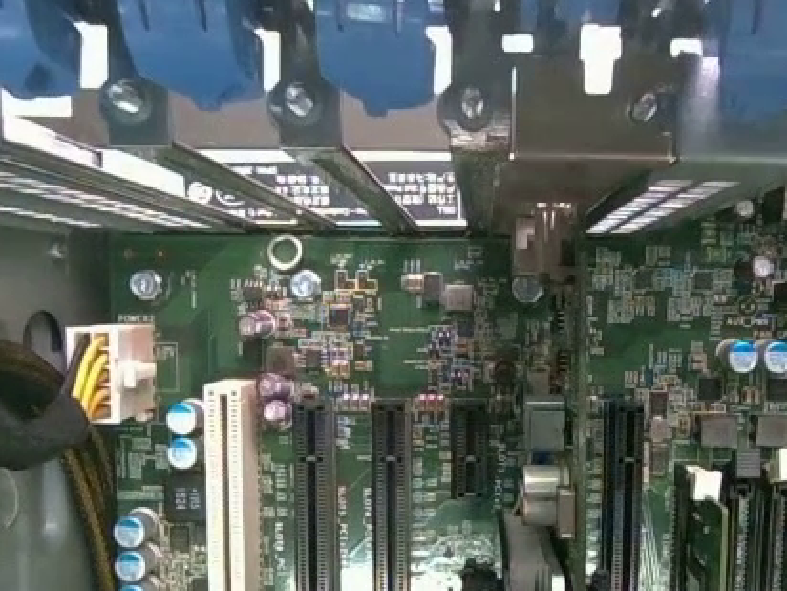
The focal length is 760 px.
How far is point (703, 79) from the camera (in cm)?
8.7
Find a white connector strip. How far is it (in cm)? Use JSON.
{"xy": [230, 414], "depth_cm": 18.8}
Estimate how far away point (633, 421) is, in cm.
19.9
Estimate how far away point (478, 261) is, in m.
0.198
